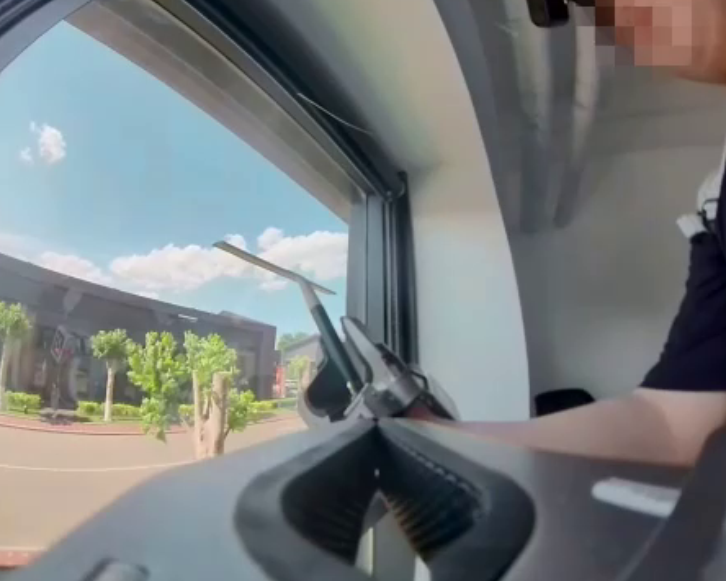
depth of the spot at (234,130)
about 41.9 cm
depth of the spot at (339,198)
about 65.8 cm
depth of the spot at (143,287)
about 29.2 cm
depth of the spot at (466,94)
about 45.9 cm
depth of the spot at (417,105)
about 50.3 cm
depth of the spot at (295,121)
about 45.6 cm
